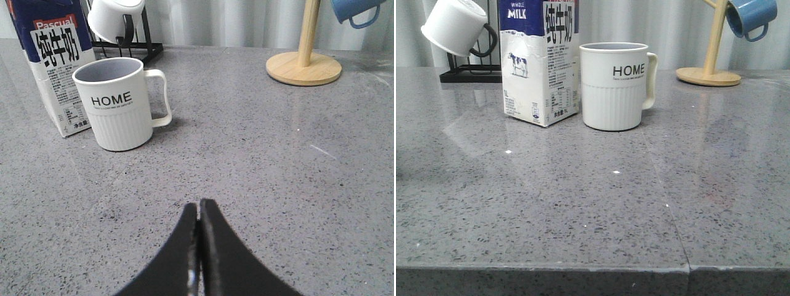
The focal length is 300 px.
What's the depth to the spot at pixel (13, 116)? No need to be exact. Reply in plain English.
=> Along the camera's viewing axis, the spot at pixel (13, 116) is 487 millimeters out.
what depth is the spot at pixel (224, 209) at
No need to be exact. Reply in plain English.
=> In this image, the depth of the spot at pixel (224, 209) is roughly 284 millimeters.
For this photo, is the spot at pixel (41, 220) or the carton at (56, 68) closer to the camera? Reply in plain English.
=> The spot at pixel (41, 220) and the carton at (56, 68) differ in depth, and the closer of them is the spot at pixel (41, 220).
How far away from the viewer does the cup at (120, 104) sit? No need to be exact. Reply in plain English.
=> The depth of the cup at (120, 104) is 335 millimeters.
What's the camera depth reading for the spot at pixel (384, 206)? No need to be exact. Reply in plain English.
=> The spot at pixel (384, 206) lies at roughly 270 millimeters from the camera.
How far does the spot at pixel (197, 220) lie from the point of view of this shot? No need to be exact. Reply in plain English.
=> In this image, the depth of the spot at pixel (197, 220) is roughly 97 millimeters.
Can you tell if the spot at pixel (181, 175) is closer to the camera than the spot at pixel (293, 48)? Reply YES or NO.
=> YES
